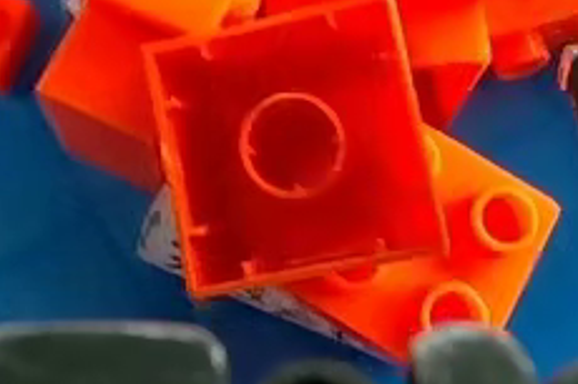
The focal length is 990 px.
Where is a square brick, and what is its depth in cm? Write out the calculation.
Pixel: (287, 139)
Edge pixels: (163, 168), (422, 120)
Apparent size = √((422 - 163)² + (168 - 120)²) = 263 px
Real size ≈ 3.3 cm
Depth = focal length × real size / apparent size = 990 × 3.3 / 263 = 12.4 cm
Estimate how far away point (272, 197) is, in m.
0.127
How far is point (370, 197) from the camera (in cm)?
12.5
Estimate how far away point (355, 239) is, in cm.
12.5
